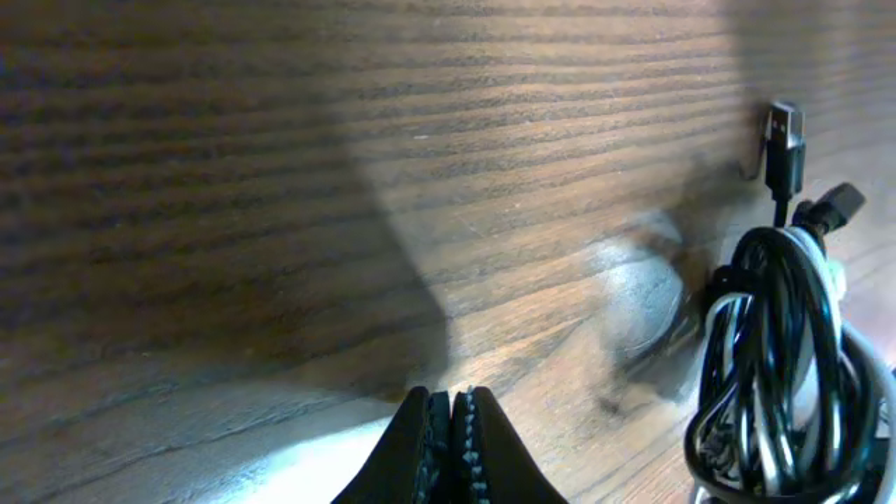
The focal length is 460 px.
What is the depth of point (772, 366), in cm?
11.5
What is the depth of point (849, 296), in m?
0.28
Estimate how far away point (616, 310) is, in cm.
13.6
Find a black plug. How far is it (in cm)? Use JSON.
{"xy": [786, 142], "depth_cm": 15.0}
